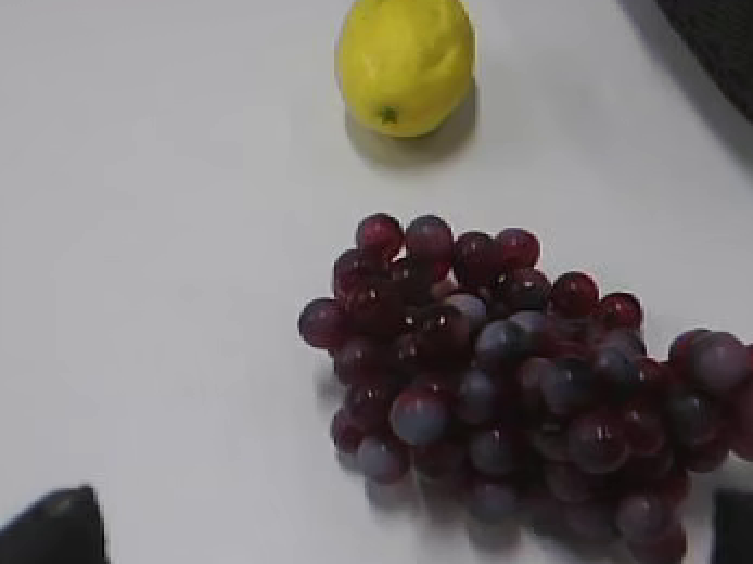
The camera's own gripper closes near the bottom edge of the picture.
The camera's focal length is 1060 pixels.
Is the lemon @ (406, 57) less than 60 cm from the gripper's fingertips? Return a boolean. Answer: true
